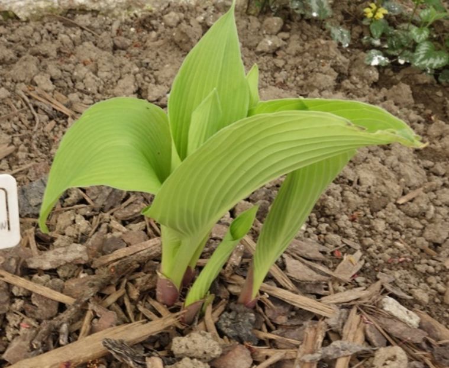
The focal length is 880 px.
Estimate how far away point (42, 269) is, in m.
0.608
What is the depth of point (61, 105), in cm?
74.2
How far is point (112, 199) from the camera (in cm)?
66.8
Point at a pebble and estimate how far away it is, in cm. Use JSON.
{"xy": [196, 346], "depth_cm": 55.7}
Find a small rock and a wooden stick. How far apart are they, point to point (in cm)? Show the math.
Small rock: pixel (59, 257), depth ≈ 60.7 cm
Wooden stick: pixel (299, 300), depth ≈ 61.8 cm
Offset across the image ≈ 17.0 cm
Depth offset = 61.8 - 60.7 = 1.1 cm
Distance = √(offset across the image² + depth offset²) = √(17.0² + 1.1²) = 17.0 cm
